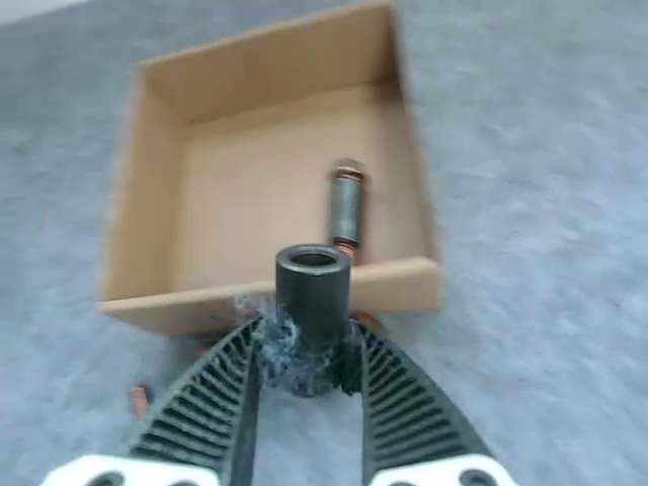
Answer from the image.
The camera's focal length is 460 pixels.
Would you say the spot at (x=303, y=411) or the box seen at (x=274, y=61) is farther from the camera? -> the box seen at (x=274, y=61)
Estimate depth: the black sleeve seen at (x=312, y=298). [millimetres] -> 106 mm
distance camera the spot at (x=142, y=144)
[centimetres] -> 26.1 cm
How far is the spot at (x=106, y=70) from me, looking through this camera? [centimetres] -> 36.8 cm
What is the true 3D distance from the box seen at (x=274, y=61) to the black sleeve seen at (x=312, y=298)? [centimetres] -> 20.6 cm
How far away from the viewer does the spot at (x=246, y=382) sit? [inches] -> 3.8 in
